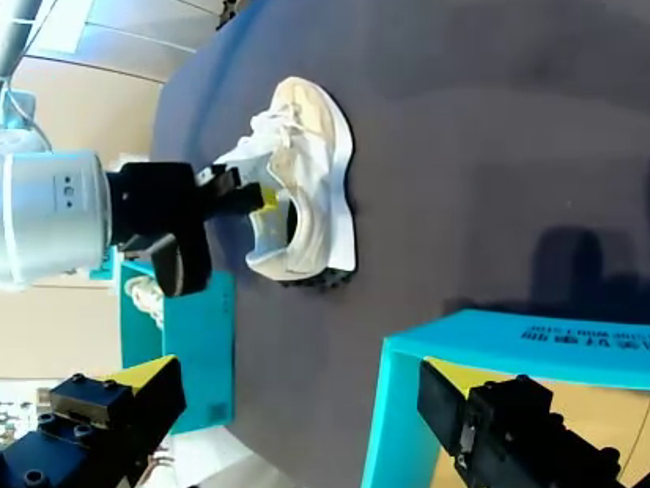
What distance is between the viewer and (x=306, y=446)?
1.446 ft

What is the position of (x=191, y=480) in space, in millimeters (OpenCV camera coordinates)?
(-1314, 2450, 2570)

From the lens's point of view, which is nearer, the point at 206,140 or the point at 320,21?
the point at 320,21

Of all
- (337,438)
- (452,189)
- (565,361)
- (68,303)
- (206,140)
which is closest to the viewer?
(565,361)

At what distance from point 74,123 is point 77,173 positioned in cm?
220.8

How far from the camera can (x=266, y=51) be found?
0.568 meters

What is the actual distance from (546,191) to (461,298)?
133 mm

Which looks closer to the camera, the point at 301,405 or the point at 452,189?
the point at 452,189

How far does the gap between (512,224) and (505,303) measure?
0.240 feet

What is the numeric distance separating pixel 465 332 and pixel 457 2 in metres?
0.373

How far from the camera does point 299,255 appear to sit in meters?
0.356

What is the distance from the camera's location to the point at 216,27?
2283 mm

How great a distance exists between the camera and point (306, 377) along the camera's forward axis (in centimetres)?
45.1

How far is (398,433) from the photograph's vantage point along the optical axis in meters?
0.220

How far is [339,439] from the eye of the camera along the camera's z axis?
39.9cm

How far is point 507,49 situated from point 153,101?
2.385 m

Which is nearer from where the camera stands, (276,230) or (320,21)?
(276,230)

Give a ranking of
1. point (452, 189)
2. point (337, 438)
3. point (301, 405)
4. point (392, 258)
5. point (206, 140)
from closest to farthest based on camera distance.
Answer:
1. point (452, 189)
2. point (392, 258)
3. point (337, 438)
4. point (301, 405)
5. point (206, 140)

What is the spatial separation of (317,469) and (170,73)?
255.6 centimetres

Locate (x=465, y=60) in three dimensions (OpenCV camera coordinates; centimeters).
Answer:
(15.9, -20.1, 30.6)

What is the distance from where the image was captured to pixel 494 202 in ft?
0.950

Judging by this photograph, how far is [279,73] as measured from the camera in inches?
20.97

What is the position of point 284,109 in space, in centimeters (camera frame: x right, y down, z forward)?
(-4.9, -16.8, 38.9)
